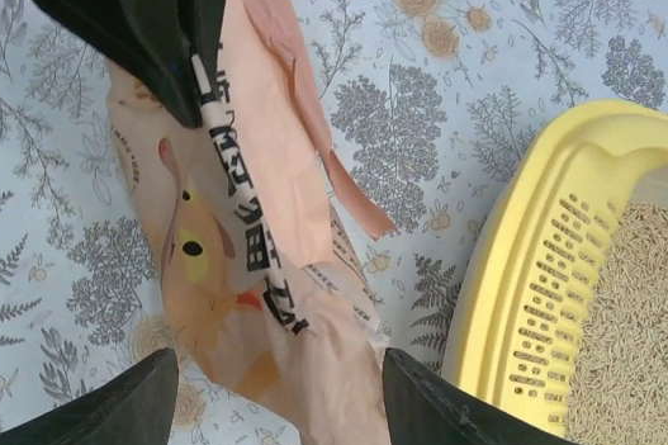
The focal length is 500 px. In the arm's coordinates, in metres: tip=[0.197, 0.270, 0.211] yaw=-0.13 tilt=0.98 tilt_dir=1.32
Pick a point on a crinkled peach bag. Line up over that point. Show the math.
Crinkled peach bag: at (268, 302)
Spot straight below the gripper: (250, 354)
Offset right in the image: about 0.003 m
Offset up in the image: about 0.022 m
Image right, in the arm's axes = (cos(yaw), sin(yaw)) = (cos(-0.13), sin(-0.13)) = (0.992, -0.130)
Image up, in the arm's axes = (-sin(yaw), cos(yaw)) = (0.130, 0.992)
Move = offset right * image right + offset up * image up = 0.003 * (0.992, -0.130) + 0.022 * (0.130, 0.992) = (0.006, 0.021) m
Target = tip + move = (0.197, 0.270) + (0.006, 0.021) = (0.203, 0.291) m
Length of the move = sqrt(0.006^2 + 0.021^2) = 0.022 m
Already lined up (within 0.02 m)? 0.022 >= 0.02, so no
